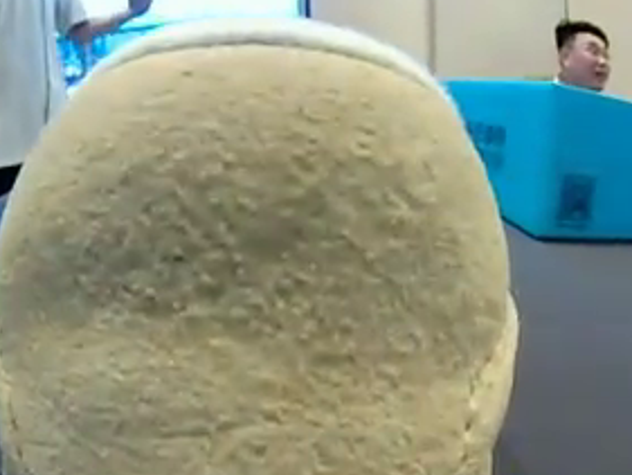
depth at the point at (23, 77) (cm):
94.1
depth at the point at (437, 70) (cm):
210.6
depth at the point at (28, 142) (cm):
95.8
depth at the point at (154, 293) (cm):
4.9
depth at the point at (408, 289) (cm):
5.3
